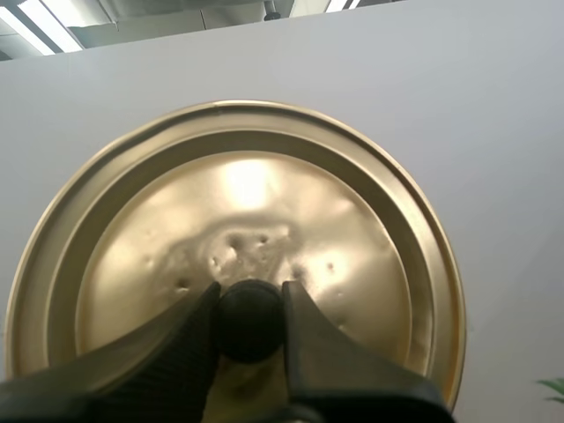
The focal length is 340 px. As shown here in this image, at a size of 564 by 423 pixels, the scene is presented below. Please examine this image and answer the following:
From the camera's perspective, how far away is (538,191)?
0.48 meters

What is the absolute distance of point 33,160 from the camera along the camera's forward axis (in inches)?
11.77

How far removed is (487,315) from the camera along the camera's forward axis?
471mm

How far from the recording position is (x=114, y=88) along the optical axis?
31.4 cm

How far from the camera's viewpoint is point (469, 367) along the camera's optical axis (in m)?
0.47

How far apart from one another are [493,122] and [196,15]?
2.67 meters

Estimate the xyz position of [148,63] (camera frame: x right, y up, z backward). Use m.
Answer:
(-0.131, 0.138, -0.320)

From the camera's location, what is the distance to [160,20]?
8.236ft

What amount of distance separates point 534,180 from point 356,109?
306 mm

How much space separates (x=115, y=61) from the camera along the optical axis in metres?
0.32

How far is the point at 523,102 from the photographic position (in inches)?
18.46

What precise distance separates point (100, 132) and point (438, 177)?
15.67 inches

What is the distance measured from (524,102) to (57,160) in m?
0.57

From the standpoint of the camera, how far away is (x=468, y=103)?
17.80 inches

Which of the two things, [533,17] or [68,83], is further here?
[533,17]

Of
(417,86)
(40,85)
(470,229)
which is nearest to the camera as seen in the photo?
(40,85)

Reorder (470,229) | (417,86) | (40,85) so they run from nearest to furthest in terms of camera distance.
1. (40,85)
2. (417,86)
3. (470,229)

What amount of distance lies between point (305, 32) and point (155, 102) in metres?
0.16

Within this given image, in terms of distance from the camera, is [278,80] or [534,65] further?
[534,65]

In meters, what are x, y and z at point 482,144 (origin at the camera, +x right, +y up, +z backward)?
(0.265, 0.090, -0.464)

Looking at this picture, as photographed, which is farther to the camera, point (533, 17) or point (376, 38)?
point (533, 17)

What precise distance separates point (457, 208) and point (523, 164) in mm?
121

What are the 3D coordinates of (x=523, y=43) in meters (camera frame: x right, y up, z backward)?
(0.310, 0.221, -0.448)
